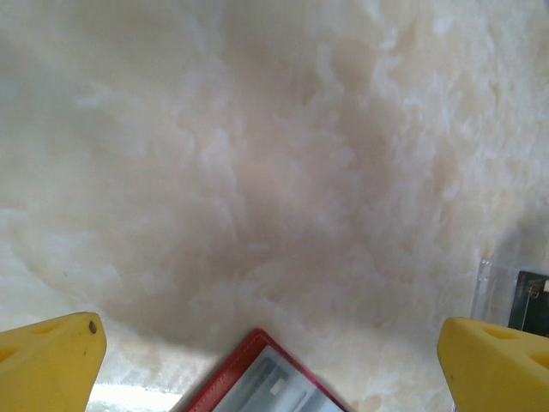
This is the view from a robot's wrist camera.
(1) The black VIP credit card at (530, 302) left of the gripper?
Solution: No.
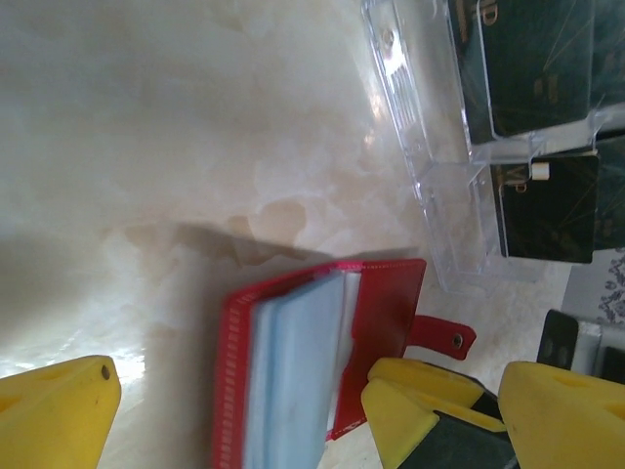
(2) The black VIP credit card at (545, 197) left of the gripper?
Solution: No.
